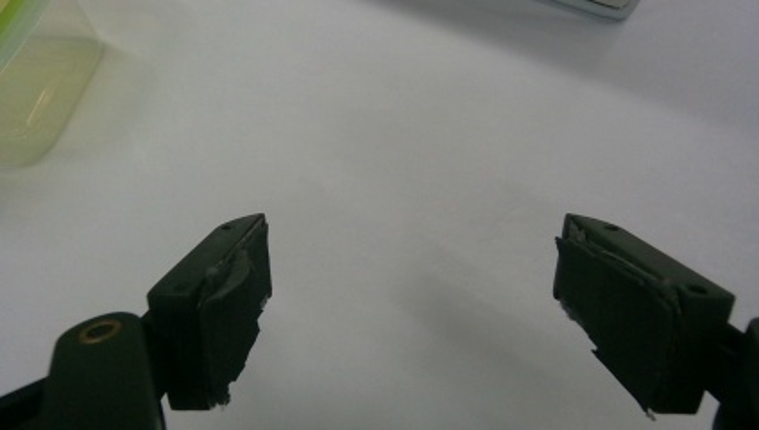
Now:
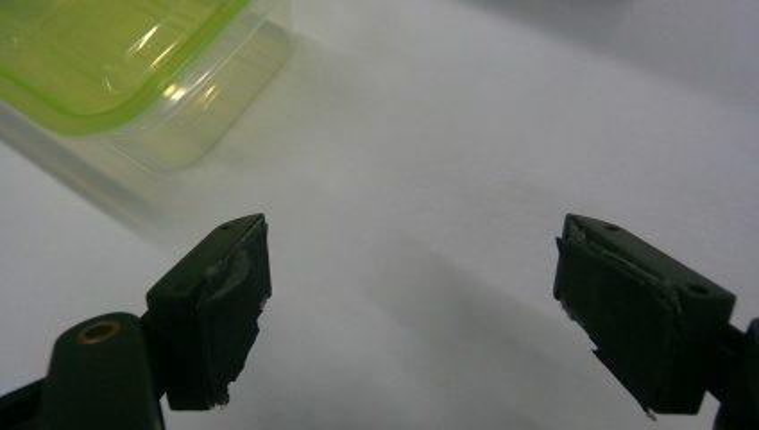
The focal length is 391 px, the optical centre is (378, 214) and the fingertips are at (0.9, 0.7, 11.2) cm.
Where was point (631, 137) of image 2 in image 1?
[628, 155]
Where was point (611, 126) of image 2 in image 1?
[608, 145]
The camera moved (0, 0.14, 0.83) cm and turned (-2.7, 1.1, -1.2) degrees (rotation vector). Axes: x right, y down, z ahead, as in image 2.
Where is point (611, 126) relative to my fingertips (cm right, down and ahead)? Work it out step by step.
In image 1: (608, 145)
Lens distortion: small
Without the rotation = (608, 145) rotated by (2.7, -1.1, 1.2) degrees = (602, 131)
Disparity in x = 602 - 611 = -9 px, too small to triangulate
Depth ~ 15.8 cm
Right of the camera = (x - centre x) * depth / focal length = (611 - 378) * 15.8 / 391 = 9.4 cm
Down from the camera = (y - centre y) * depth / focal length = (126 - 214) * 15.8 / 391 = -3.6 cm
Offset = (right, down, depth) - fingertips = (9.4, -3.6, 15.8) - (0.9, 0.7, 11.2) = (8.5, -4.3, 4.6) cm
Between the fingers? no
